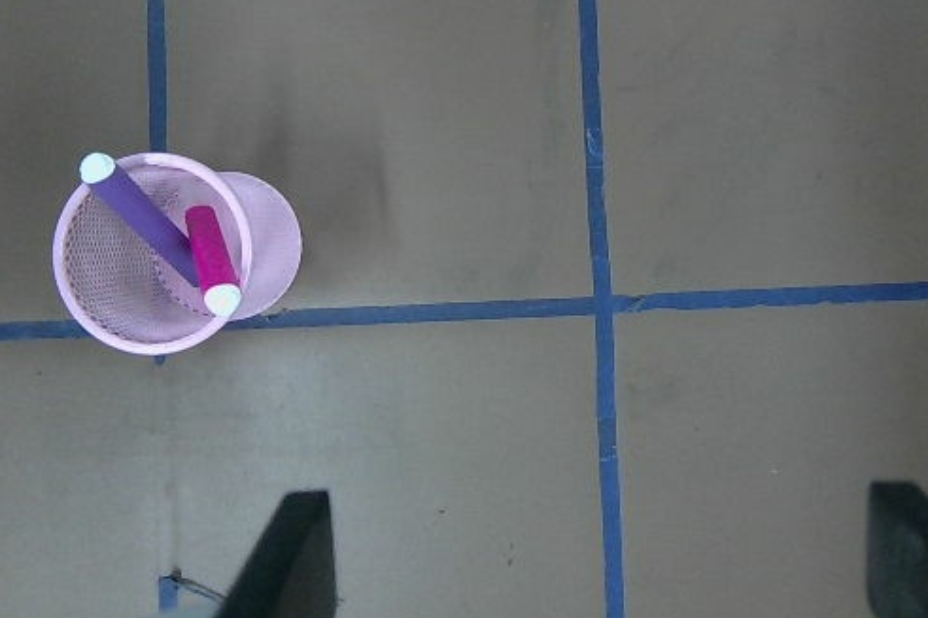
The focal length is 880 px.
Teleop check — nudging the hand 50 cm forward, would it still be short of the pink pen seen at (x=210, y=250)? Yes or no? No.
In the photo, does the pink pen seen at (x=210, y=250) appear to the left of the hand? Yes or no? Yes.
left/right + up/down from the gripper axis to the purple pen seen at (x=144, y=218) Left by 18.0 cm; up by 2.0 cm.
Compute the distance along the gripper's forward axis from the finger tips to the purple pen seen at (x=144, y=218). Around 22.6 cm.
